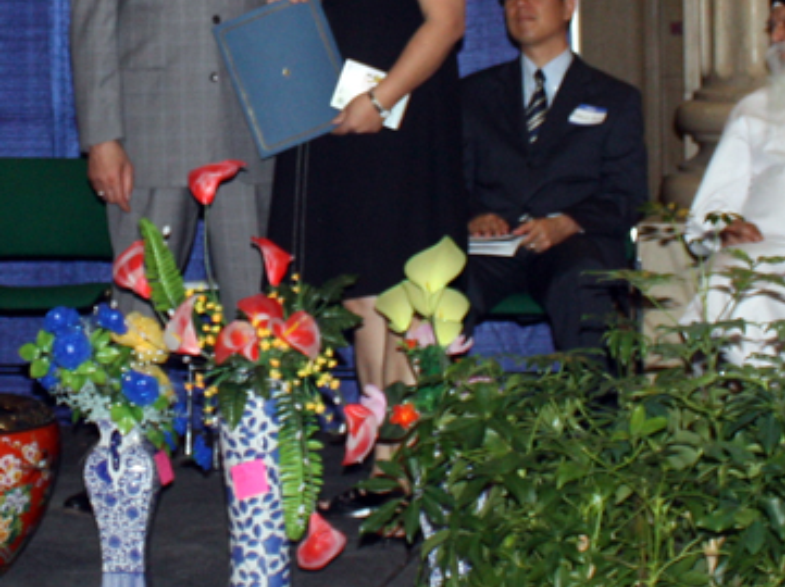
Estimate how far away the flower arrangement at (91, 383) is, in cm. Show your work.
Edge pixels: (20, 354), (167, 354)
Actual size ≈ 30.0 cm
Size in pixels = 167 - 20 = 147 px
Focal length ≈ 1470 px
Distance = focal length · actual size / size in pixels = 1470 · 30.0 / 147 = 300.0 cm
